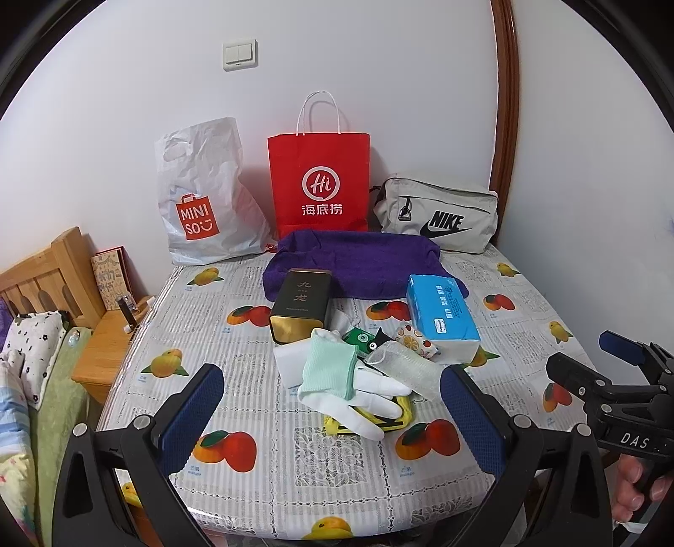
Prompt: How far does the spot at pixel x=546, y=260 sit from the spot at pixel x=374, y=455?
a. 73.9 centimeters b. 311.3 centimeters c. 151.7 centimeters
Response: a

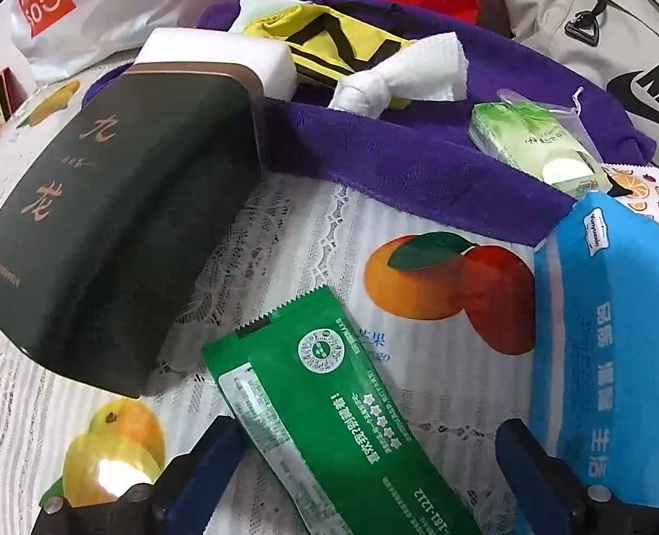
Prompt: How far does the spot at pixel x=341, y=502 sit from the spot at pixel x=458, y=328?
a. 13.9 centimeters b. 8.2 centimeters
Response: b

